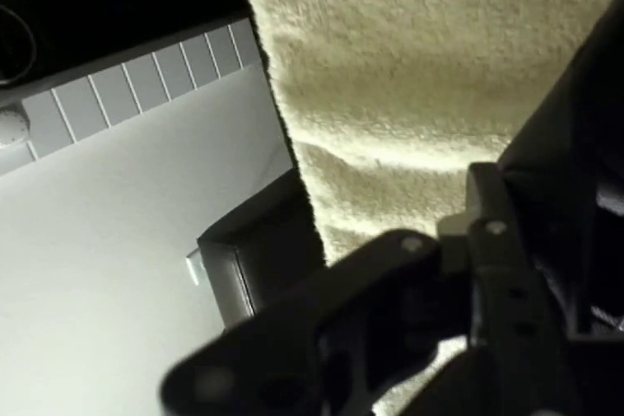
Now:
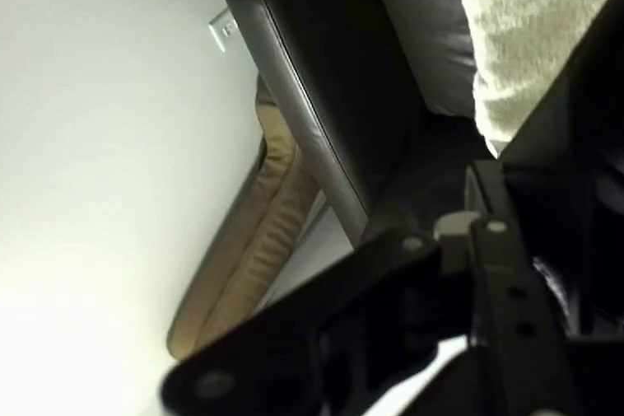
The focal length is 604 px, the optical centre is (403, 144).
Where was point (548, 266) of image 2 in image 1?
on the gripper
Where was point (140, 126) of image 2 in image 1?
[91, 363]
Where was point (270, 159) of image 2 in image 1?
hidden
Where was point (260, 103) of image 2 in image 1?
hidden
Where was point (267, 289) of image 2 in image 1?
out of view
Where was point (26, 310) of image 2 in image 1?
out of view
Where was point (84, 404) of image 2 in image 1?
out of view
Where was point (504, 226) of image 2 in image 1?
on the gripper
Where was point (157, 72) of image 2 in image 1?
[122, 306]
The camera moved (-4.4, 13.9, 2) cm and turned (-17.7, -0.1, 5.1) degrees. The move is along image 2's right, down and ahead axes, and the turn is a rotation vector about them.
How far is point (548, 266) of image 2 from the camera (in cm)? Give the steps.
In image 1: it moves with the camera, so can't triangulate
Depth by eye ≈ 13.9 cm
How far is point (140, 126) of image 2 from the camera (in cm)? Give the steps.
In image 1: (91, 363)
Lens distortion: small
Corrected for the turn = (91, 363) rotated by (17.7, 0.1, -5.1) degrees = (124, 192)
Disparity in y = 192 - 126 = 66 px
Pixels from centre = 192 - 144 = 48 px
Depth = (focal length × move down - pixels from centre × move ahead) / disparity = (604 × 13.9 - 48 × 2) / 66 = (8395.6 - 96) / 66 = 8299.6 / 66 = 125.8 cm
